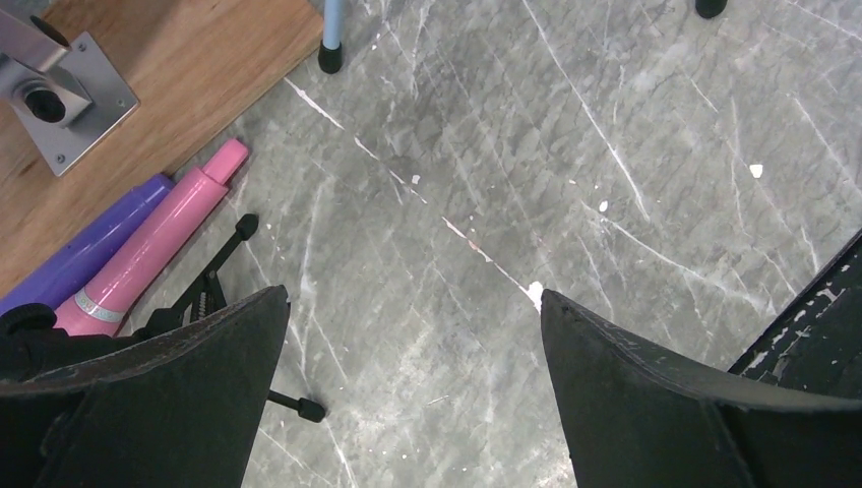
What forward distance along the gripper's axis separates the fingertips from the tripod leg seen at (309,409) (mm)? Reply in plain English.

30 mm more.

For the tripod leg seen at (309,409), what's the left/right correction for the gripper (mm)? Reply in plain English.

It comes to 83 mm to the left.

